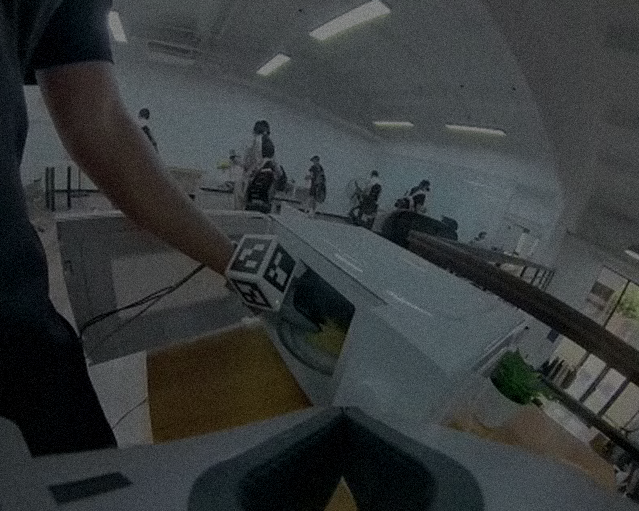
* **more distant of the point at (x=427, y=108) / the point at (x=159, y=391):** The point at (x=427, y=108).
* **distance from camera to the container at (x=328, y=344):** 43.0 cm.
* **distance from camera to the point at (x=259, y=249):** 30.6 cm.
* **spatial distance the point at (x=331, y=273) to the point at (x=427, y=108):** 590.4 cm.
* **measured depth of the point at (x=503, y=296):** 63.6 cm.
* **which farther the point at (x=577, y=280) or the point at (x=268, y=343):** The point at (x=577, y=280).
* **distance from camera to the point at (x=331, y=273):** 31.6 cm.
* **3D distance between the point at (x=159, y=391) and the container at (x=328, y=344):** 30.1 cm.
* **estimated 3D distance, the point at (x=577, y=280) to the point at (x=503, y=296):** 579.9 cm.
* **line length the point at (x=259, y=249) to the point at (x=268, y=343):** 27.2 cm.
